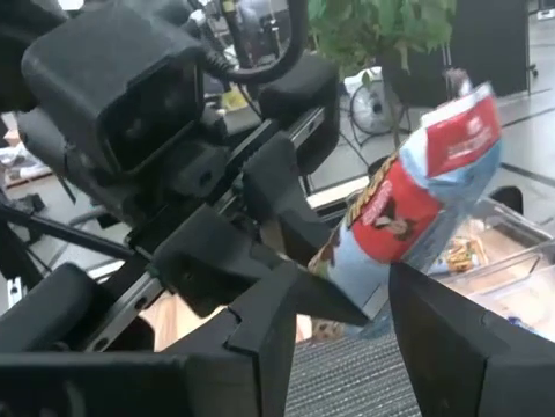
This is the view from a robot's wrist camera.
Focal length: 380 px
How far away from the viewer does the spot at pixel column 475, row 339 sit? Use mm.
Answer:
~61 mm
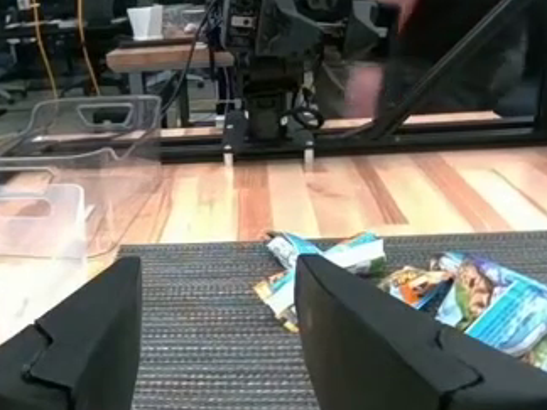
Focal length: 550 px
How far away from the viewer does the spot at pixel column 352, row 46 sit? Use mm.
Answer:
~570 mm
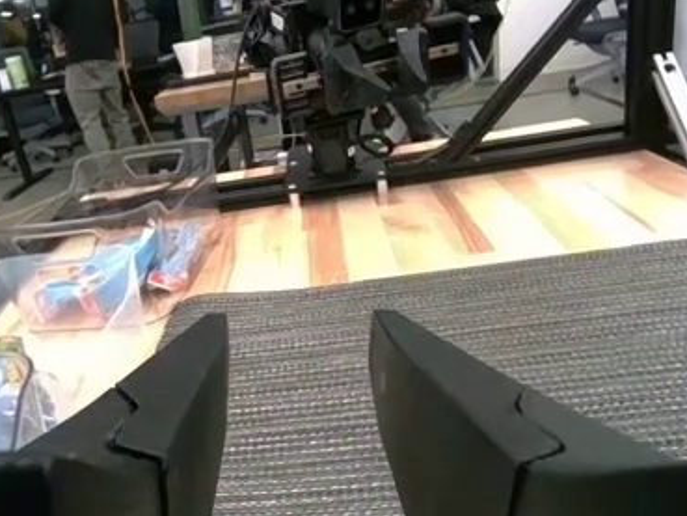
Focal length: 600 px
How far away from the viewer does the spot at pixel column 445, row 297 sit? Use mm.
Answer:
~490 mm
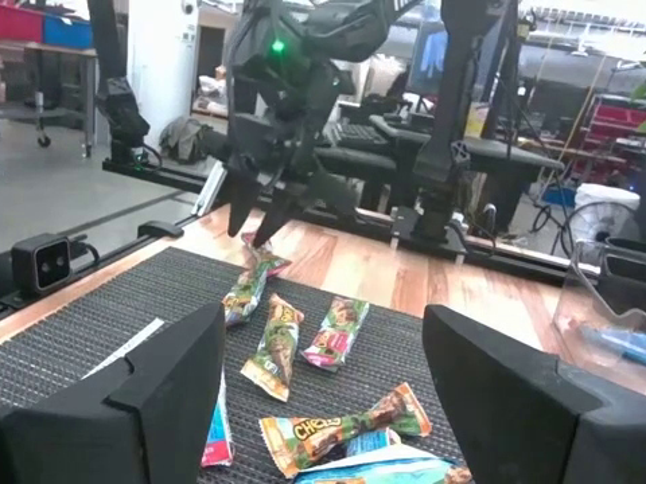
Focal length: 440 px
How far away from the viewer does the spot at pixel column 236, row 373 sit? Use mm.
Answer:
~367 mm
